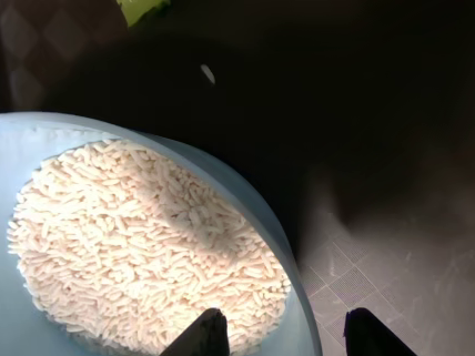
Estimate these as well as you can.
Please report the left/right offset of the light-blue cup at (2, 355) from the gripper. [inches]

4 inches left

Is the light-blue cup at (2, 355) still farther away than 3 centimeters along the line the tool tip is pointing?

nope

